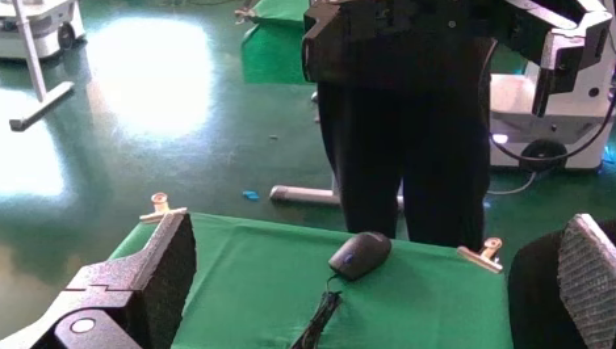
[request] Could you check which is nearer to the camera, the mouse at (360, 253) or the spot at (277, 100)?
[reply] The mouse at (360, 253) sits closer.
[request] How much distance lies between the mouse at (360, 253) and the spot at (153, 101), point to point?
[reply] roughly 2.58 m
[request] Give the depth of the spot at (516, 223) relative to the camera.
[reply] Somewhere near 2.19 m.
[request] Report the depth value at the spot at (396, 315).
[reply] That's 0.74 m.
[request] How far off is the spot at (569, 159) from whoever took this picture?
[reply] Close to 2.51 m.
[request] From this vantage point, how far off is the spot at (153, 101)?
[reply] Around 3.16 m.
[request] How much further from the lens than the spot at (439, 329) is the spot at (38, 142)?
[reply] 2.06 m.
